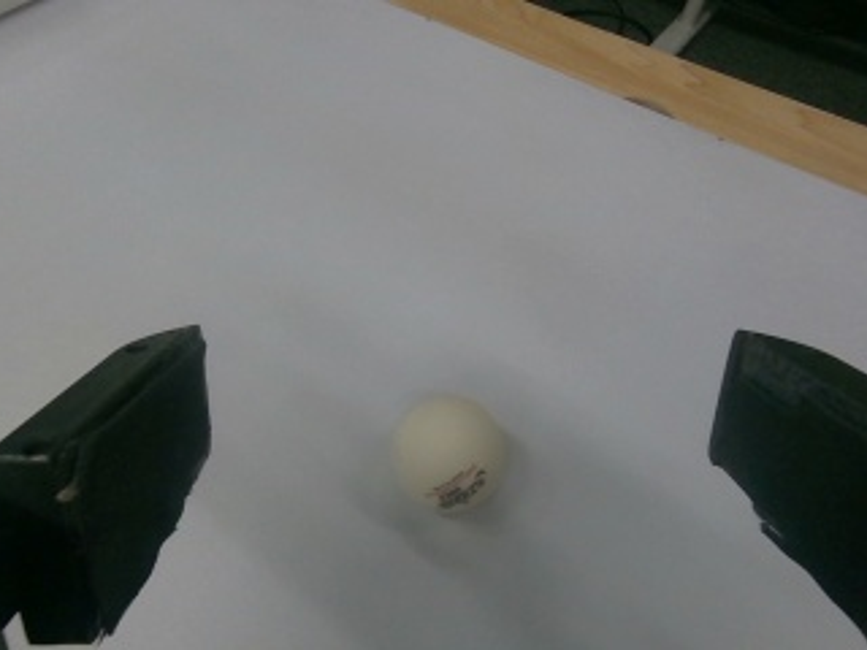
Can you estimate how wide the ball actually is in cm? No need to be exact. Answer: ~4 centimeters
